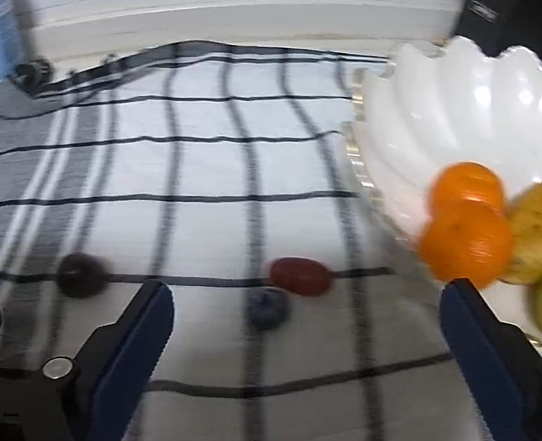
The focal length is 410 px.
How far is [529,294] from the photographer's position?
0.189 meters

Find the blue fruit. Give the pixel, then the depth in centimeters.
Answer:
[269, 308], 19.3 centimeters

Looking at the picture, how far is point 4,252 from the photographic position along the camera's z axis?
22.6 cm

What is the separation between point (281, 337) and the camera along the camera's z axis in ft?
0.644

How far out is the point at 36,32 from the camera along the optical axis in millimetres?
379

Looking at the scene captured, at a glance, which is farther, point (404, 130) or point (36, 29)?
point (36, 29)

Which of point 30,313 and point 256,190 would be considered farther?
point 256,190

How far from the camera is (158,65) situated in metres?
0.367

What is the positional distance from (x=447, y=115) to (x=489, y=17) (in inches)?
6.48

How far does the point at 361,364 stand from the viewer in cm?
18.6

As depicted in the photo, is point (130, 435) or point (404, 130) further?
point (404, 130)

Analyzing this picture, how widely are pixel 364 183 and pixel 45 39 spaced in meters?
0.412

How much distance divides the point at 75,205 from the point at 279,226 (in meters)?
0.138

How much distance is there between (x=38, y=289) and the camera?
0.686 feet

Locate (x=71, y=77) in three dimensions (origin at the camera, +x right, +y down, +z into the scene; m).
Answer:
(-0.196, -0.131, 0.344)

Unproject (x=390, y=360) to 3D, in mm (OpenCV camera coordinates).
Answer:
(56, 69, 185)

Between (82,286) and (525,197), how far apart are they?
0.251 metres

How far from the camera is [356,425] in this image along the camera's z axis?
16.5cm
